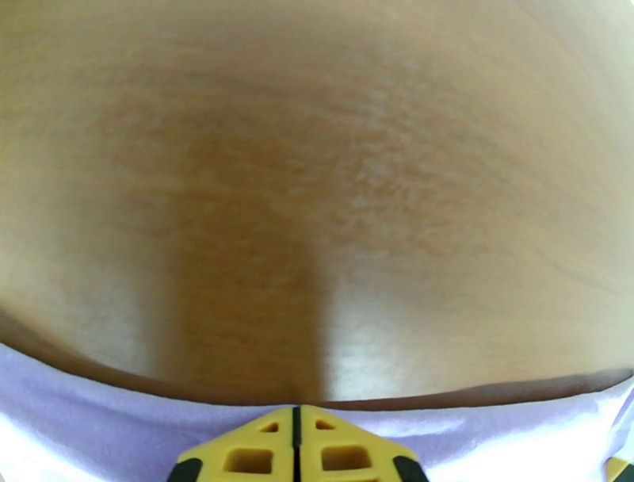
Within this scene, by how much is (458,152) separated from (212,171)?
0.063m

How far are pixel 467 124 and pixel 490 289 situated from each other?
5.2 centimetres

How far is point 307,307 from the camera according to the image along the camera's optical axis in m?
0.083

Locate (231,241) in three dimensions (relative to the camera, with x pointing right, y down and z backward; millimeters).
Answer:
(-16, -2, -75)

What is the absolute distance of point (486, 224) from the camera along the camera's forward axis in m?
0.088

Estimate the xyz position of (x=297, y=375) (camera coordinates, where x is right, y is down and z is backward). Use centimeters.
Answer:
(-0.2, 3.5, -8.8)

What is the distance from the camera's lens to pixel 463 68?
0.074m

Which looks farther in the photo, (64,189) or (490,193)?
(490,193)

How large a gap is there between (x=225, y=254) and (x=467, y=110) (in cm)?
7.5

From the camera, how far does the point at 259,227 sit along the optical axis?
76mm

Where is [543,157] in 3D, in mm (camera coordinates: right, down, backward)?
(81, -31, -86)

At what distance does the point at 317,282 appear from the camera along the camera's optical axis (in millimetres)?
82

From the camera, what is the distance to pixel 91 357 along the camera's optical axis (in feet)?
0.248

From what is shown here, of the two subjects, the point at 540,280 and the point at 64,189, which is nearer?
the point at 64,189

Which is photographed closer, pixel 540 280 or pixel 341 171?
pixel 341 171

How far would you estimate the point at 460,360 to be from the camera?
10.0 centimetres

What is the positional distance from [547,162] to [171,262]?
4.74 inches

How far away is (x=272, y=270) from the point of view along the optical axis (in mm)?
79

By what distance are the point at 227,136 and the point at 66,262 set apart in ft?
0.169

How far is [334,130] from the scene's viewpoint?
0.239 ft

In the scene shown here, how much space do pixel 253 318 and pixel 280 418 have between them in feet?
0.092
